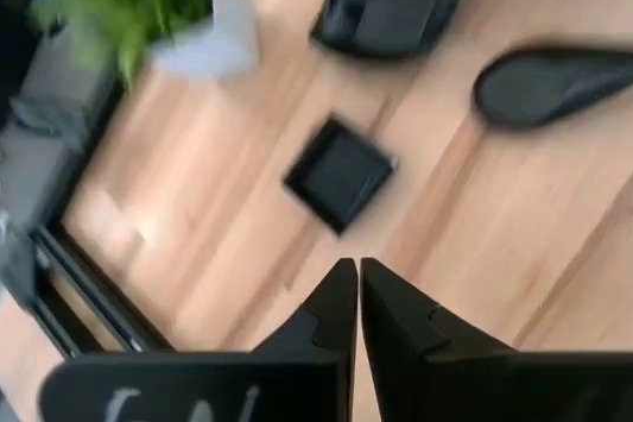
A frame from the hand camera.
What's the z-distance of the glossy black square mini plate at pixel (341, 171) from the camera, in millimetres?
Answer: 271 mm.
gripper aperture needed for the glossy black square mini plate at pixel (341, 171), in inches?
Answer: 2.4 in.
